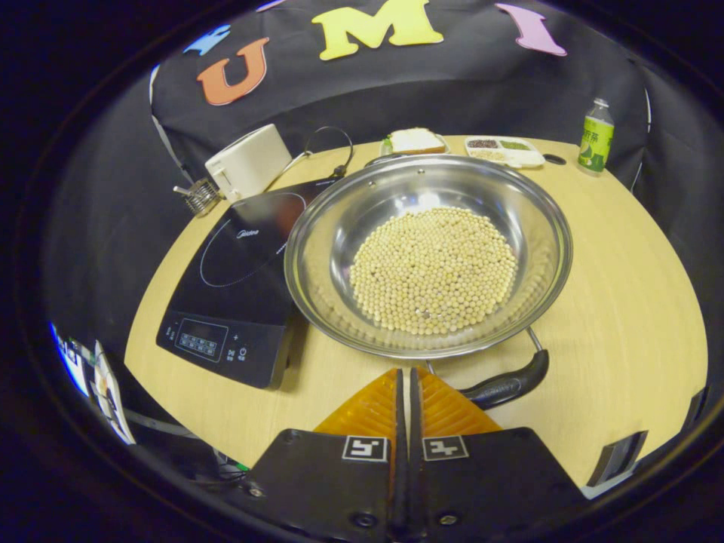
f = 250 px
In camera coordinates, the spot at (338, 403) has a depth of 20.5 centimeters.
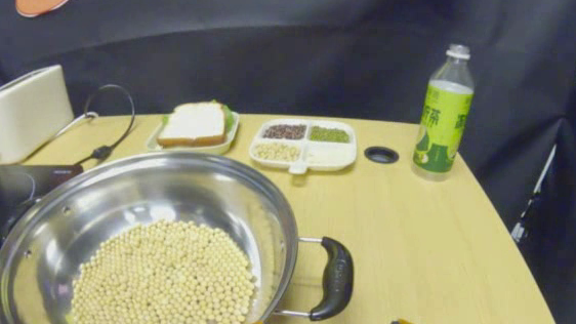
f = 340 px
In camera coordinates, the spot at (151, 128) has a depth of 63.6 centimeters.
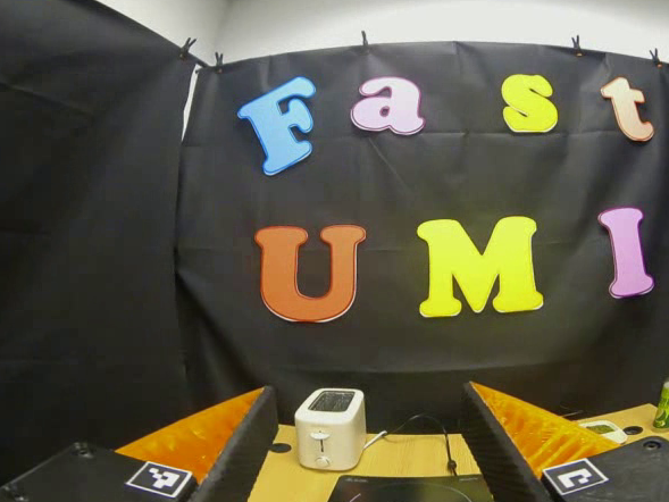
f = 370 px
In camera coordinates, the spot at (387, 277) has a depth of 101.7 centimeters.
